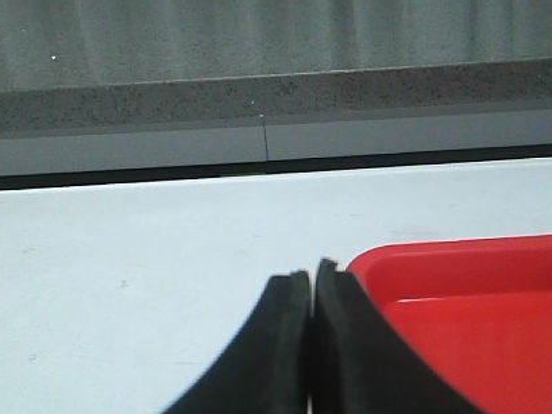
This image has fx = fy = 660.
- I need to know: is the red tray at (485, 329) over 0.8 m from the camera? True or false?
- false
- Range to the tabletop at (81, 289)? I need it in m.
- 0.481 m
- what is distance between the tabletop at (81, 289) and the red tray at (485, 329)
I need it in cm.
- 27.4 cm
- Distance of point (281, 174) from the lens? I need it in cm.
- 62.1 cm
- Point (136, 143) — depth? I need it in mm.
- 615 mm
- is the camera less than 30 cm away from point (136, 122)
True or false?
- false
